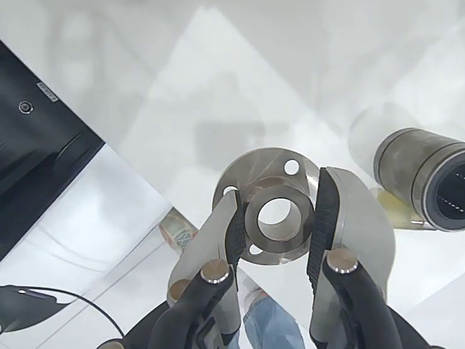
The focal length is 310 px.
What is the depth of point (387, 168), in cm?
21.1
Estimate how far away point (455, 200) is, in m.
0.186
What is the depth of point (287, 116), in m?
0.217
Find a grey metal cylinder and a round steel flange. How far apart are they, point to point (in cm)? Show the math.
Grey metal cylinder: at (418, 166), depth: about 17.6 cm
Round steel flange: at (266, 175), depth: about 12.1 cm
Difference across the image: about 8.6 cm
Depth difference = 17.6 - 12.1 = 5.5 cm
Distance = sqrt(difference across the image^2 + depth difference^2) = sqrt(8.6^2 + 5.5^2) = 10.2 cm
